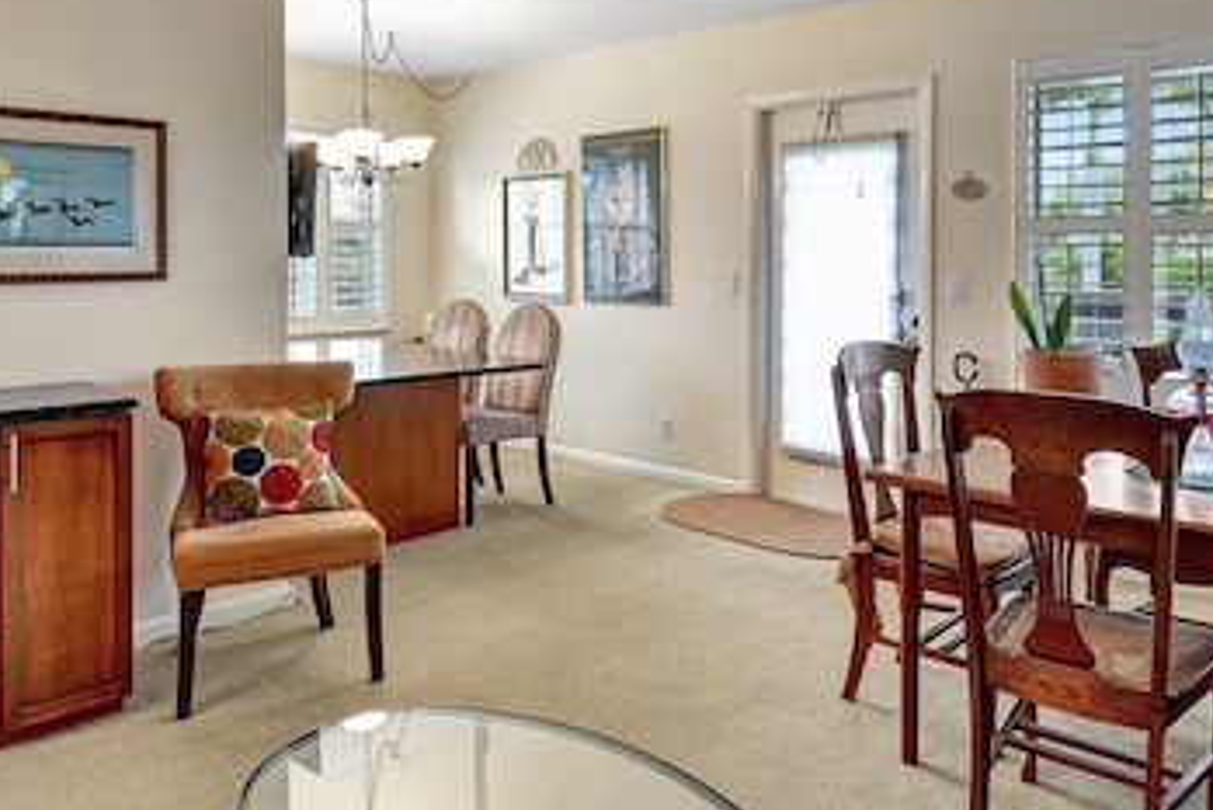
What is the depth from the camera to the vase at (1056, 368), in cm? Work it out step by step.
Edge pixels: (1022, 371), (1101, 371)
True size across the line of sight ≈ 28.8 cm
Size in pixels = 1101 - 1022 = 79 px
Focal length ≈ 1020 px
Depth = focal length * true size / size in pixels = 1020 * 28.8 / 79 = 371.8 cm
